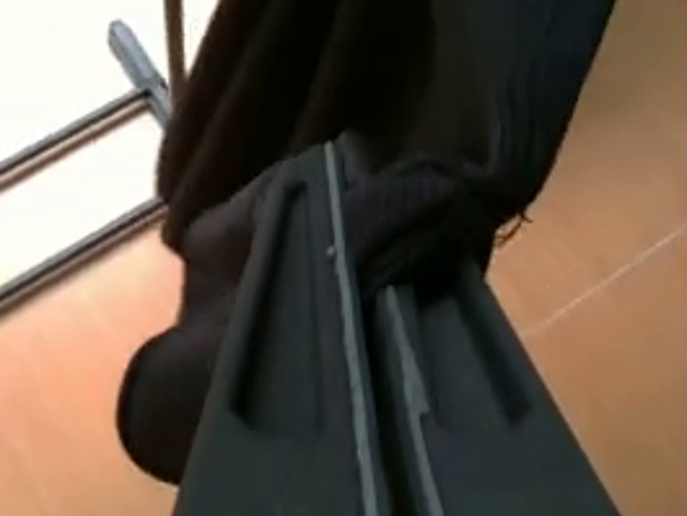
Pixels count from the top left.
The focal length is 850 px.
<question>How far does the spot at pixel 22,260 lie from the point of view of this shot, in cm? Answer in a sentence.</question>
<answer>The distance between the lens and the spot at pixel 22,260 is 121.1 centimetres.</answer>
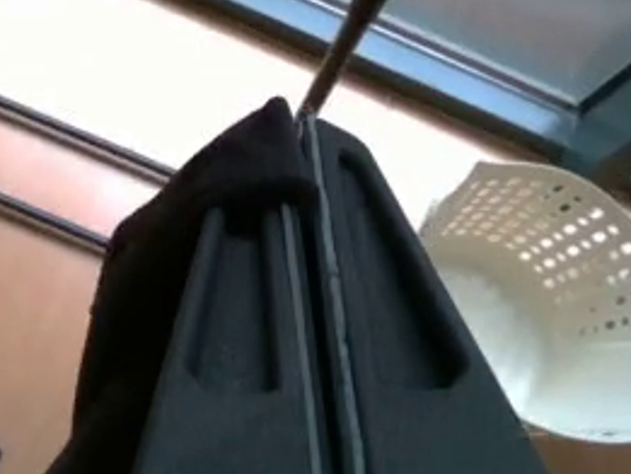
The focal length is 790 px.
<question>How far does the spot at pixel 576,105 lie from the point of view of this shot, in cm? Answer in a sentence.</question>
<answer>The distance between the lens and the spot at pixel 576,105 is 157.8 centimetres.</answer>
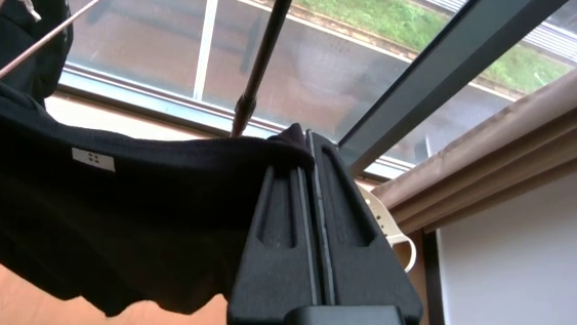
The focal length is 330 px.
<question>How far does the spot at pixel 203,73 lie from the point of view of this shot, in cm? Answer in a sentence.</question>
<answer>The distance between the lens and the spot at pixel 203,73 is 131.6 centimetres.</answer>
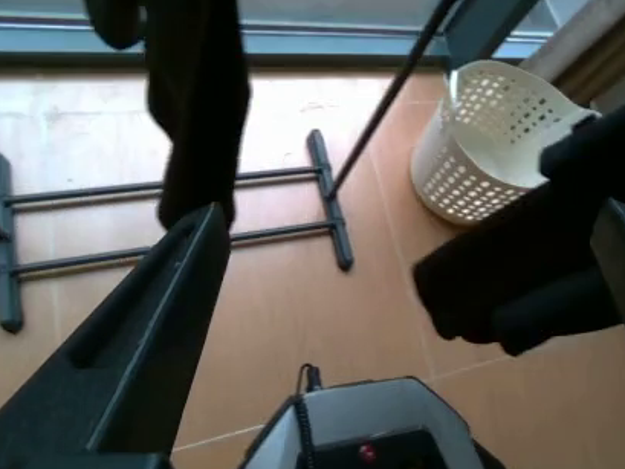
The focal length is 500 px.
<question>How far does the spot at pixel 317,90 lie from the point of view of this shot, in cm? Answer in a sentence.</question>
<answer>The distance between the lens and the spot at pixel 317,90 is 152.5 centimetres.</answer>
